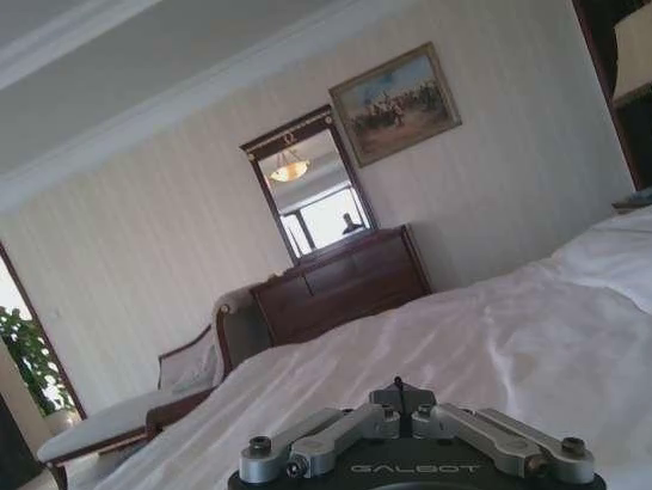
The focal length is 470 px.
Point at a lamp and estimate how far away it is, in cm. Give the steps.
Position in the image: (288, 170)
Opposite edges: (282, 182), (296, 154)
Size in the image = sqrt((296 - 282)^2 + (182 - 154)^2) = 31 px
Actual size: about 23.0 cm
Distance = focal length * actual size / size in the image = 470 * 23.0 / 31 = 348.7 cm
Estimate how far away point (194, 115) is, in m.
3.535
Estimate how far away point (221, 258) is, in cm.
368.7
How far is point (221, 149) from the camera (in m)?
3.551
